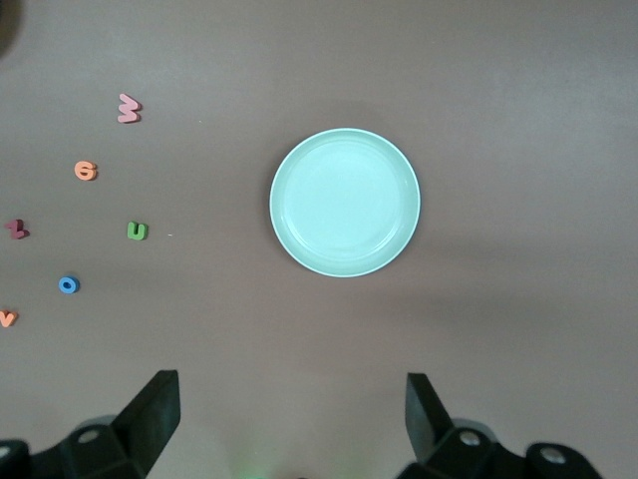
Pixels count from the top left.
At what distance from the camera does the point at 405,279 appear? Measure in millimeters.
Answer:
559 mm
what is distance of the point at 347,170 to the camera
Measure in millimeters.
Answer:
518 mm
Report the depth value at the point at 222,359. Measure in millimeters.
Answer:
594 mm
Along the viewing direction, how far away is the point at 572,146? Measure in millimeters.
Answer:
512 mm
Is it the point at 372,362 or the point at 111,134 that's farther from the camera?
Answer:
the point at 372,362
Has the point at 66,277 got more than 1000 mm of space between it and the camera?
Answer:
no
